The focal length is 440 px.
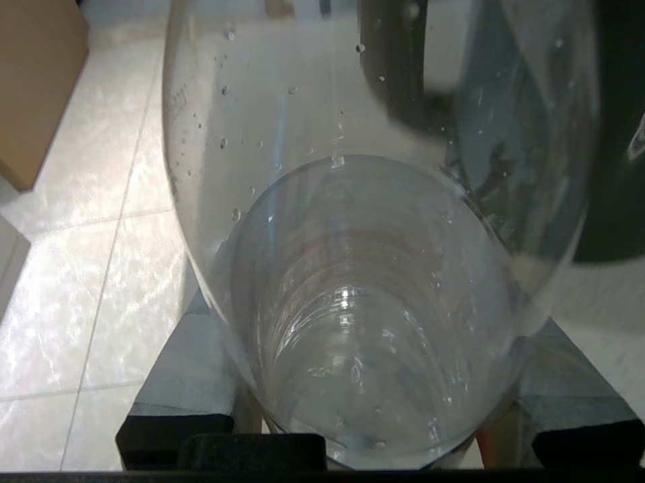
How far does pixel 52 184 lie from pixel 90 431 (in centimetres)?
103.2

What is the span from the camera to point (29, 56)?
1771 mm

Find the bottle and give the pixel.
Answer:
(376, 281)

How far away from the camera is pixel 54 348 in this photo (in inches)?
48.19

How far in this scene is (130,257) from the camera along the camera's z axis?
4.560 ft

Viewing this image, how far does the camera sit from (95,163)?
170.6cm

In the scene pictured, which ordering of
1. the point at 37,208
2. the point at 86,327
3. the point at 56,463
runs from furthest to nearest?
the point at 37,208, the point at 86,327, the point at 56,463

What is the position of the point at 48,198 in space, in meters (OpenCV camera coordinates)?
(-1.036, -0.162, 1.616)

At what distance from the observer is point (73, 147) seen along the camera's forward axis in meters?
1.794

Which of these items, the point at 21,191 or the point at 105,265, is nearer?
the point at 105,265

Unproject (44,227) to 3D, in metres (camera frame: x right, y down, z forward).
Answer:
(-0.993, -0.049, 1.524)

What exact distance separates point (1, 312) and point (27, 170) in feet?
2.058

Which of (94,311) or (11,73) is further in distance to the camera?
(11,73)

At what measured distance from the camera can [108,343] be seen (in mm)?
1210

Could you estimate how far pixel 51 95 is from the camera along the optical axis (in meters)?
1.873

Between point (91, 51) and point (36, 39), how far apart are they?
439mm

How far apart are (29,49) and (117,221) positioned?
36.76 inches

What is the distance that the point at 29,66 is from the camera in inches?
69.25
